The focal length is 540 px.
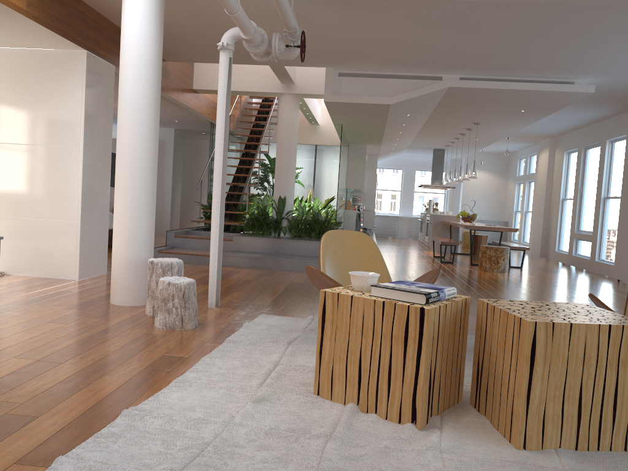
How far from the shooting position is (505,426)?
225cm

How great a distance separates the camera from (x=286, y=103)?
8371mm

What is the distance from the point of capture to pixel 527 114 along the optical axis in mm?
8648

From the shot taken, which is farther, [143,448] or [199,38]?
[199,38]

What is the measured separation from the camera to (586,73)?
6.67 meters

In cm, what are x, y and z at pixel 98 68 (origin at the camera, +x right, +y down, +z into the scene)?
(-221, -171, 557)

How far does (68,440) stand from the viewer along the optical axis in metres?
2.00

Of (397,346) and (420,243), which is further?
(420,243)

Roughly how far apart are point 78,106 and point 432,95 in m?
4.41

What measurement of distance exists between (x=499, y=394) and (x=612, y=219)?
8222 mm

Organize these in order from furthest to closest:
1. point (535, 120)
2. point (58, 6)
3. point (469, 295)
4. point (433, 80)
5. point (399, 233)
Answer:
point (399, 233)
point (535, 120)
point (433, 80)
point (469, 295)
point (58, 6)

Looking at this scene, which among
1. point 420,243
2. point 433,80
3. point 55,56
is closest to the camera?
point 55,56

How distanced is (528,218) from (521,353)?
1288 centimetres

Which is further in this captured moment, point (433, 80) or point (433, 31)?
point (433, 80)

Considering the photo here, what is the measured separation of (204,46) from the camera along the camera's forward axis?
653 cm

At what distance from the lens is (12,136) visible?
17.9ft

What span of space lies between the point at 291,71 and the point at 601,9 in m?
4.30

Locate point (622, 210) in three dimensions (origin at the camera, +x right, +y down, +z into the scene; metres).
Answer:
(4.96, -0.41, 8.74)

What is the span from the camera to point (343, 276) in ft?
12.6

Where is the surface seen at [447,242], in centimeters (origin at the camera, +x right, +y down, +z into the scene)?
(233, 12, 950)

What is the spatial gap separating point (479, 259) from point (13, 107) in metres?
6.83

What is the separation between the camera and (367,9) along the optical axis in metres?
4.95

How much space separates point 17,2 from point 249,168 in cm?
606
